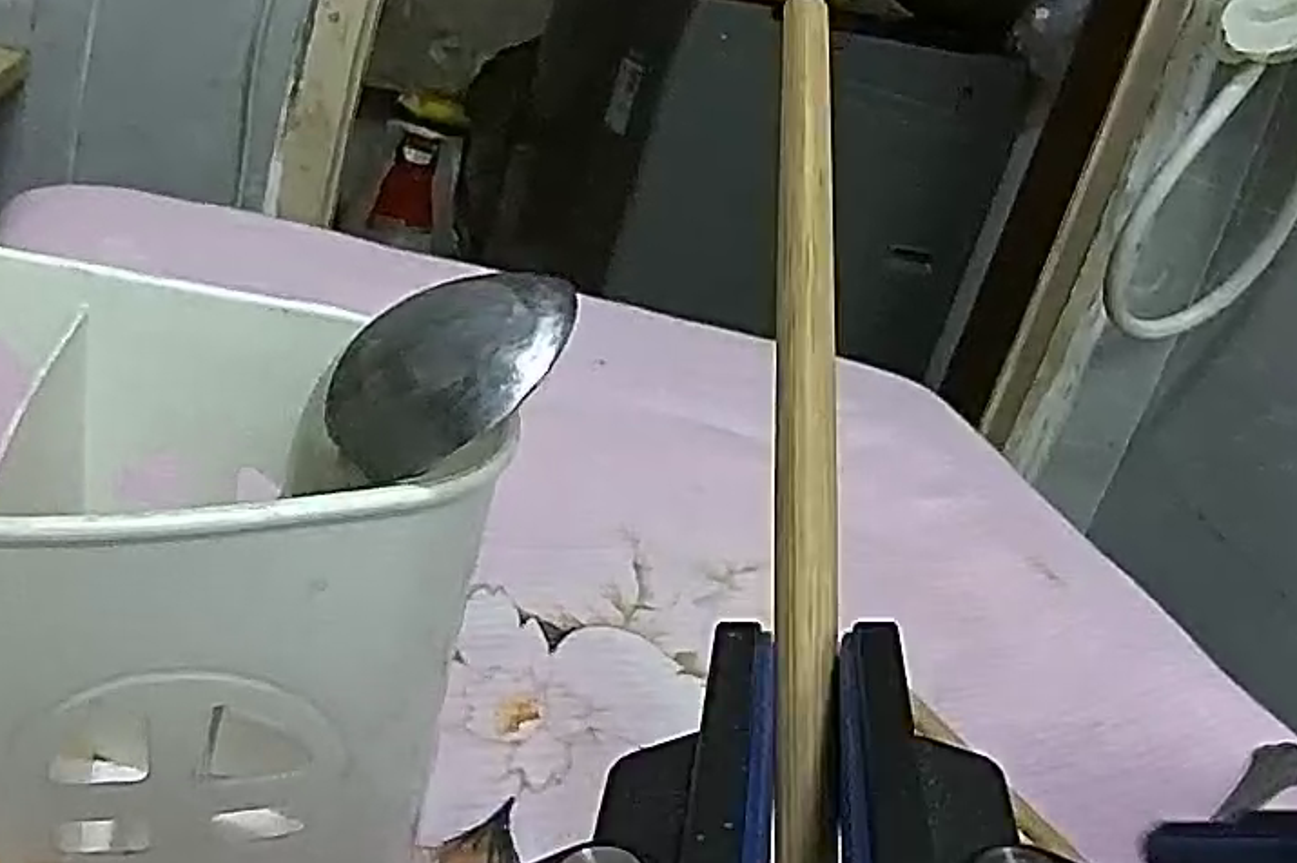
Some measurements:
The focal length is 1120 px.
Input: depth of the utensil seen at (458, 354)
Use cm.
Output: 13.3 centimeters
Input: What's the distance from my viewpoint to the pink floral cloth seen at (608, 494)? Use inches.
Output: 15.0 inches
